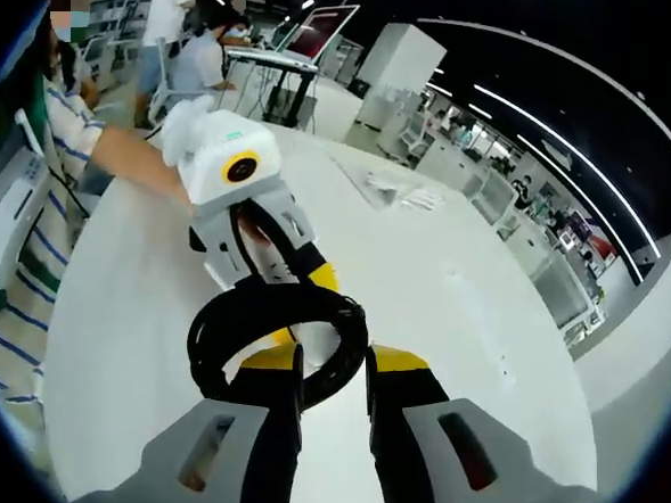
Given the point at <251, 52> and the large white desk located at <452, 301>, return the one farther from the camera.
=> The point at <251, 52>, I'd say.
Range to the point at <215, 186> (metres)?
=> About 0.145 m.
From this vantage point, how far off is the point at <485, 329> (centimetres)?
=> It's about 36.4 cm away.
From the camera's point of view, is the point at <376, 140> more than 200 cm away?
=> Yes
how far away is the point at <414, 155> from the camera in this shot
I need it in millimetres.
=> Roughly 3051 mm.
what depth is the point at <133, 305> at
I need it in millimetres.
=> 158 mm from the camera.
